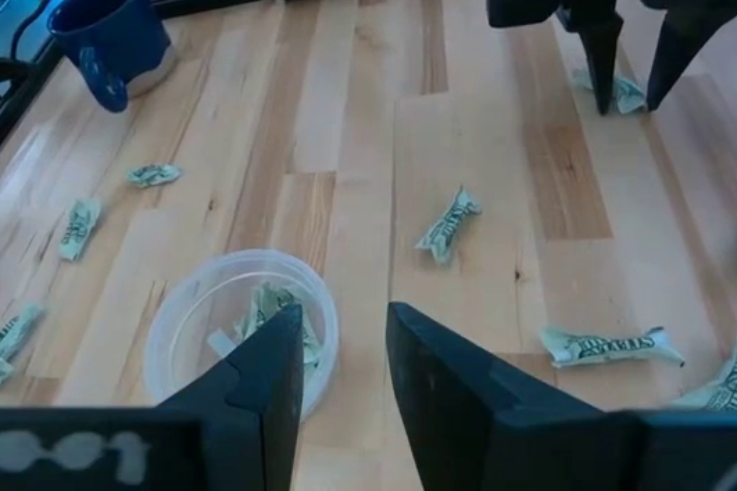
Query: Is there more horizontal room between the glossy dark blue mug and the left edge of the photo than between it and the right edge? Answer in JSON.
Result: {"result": "no"}
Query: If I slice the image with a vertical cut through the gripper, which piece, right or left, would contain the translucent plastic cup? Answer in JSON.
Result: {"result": "left"}
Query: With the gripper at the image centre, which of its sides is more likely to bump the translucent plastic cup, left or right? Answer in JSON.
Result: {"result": "left"}
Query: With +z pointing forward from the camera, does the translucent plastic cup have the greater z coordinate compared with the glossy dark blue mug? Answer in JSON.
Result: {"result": "no"}
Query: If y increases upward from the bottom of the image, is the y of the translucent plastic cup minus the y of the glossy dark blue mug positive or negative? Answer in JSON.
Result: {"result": "negative"}
